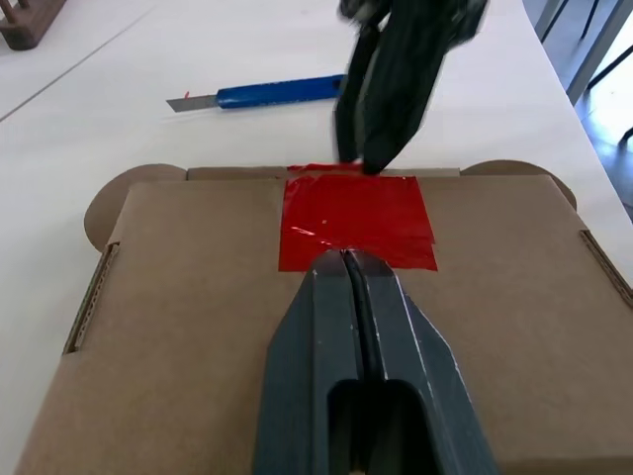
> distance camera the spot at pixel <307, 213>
0.122 metres
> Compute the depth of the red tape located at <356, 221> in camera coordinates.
0.120 metres
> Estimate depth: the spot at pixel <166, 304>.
0.102 metres
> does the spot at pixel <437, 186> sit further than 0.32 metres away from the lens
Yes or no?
No
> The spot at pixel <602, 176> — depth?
0.246 metres
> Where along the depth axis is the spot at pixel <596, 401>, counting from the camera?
0.087 metres
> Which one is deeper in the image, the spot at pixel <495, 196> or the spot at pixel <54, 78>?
The spot at pixel <54, 78>
